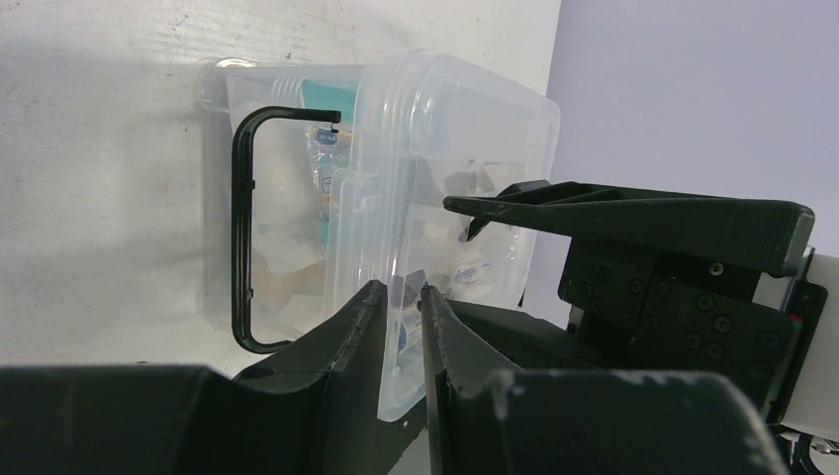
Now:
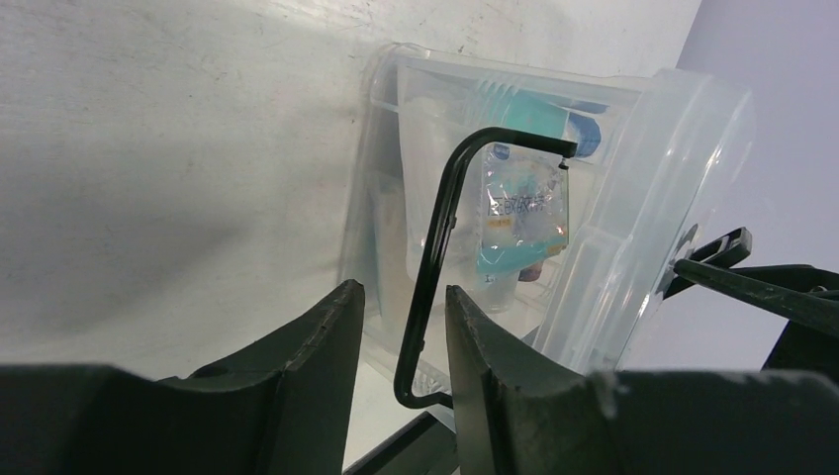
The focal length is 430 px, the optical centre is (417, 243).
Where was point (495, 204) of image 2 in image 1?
[326, 183]
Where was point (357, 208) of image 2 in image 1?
[212, 205]
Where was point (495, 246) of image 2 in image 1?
[330, 219]
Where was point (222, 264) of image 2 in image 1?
[75, 265]
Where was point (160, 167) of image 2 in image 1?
out of view
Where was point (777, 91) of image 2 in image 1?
[642, 56]
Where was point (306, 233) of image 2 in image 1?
[161, 231]
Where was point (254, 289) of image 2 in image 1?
[117, 285]
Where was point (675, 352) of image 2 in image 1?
hidden
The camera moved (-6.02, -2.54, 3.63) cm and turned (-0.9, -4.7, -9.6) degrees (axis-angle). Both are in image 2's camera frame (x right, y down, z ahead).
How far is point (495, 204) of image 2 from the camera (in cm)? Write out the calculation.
Match in image 1: (326, 183)
Lens distortion: small
Corrected for the turn = (326, 183) rotated by (0.9, 4.7, 9.6) degrees = (374, 166)
Disparity in x = 374 - 495 = -121 px
Pixels from centre = 374 - 417 = -43 px
Depth = (focal length · move right - pixels from centre · move ahead) / disparity = (430 · (-6.02) - (-43) · 3.63) / (-121) = (-2588.6 - (-156.09)) / (-121) = -2432.51 / (-121) = 20.1 cm
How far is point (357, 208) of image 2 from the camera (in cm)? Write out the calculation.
Match in image 1: (212, 205)
Lens distortion: small
Corrected for the turn = (212, 205) rotated by (0.9, 4.7, 9.6) degrees = (263, 170)
Disparity in x = 263 - 357 = -94 px
Pixels from centre = 263 - 417 = -154 px
Depth = (focal length · move right - pixels from centre · move ahead) / disparity = (430 · (-6.02) - (-154) · 3.63) / (-94) = (-2588.6 - (-559.02)) / (-94) = -2029.58 / (-94) = 21.6 cm
